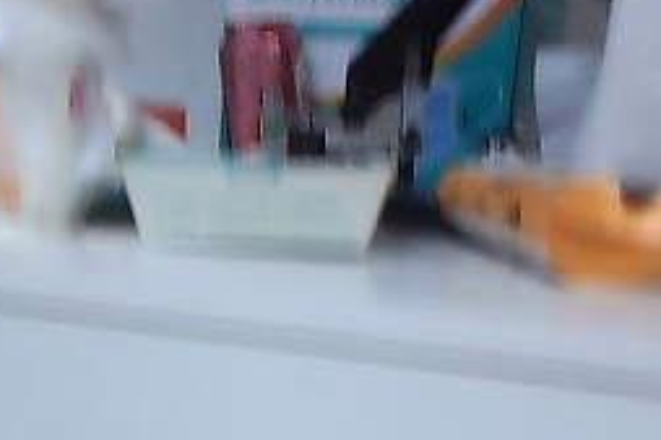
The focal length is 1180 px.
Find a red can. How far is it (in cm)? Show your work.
Position in the image: (261, 48)
Edge pixels: (222, 84), (297, 84)
Size in pixels = 297 − 222 = 75 px
Real size ≈ 5.7 cm
Distance = focal length × real size / size in pixels = 1180 × 5.7 / 75 = 89.7 cm
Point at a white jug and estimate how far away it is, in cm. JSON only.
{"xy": [19, 113], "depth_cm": 55.3}
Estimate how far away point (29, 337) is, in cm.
49.6
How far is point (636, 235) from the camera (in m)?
0.503
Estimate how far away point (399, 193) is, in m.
0.697
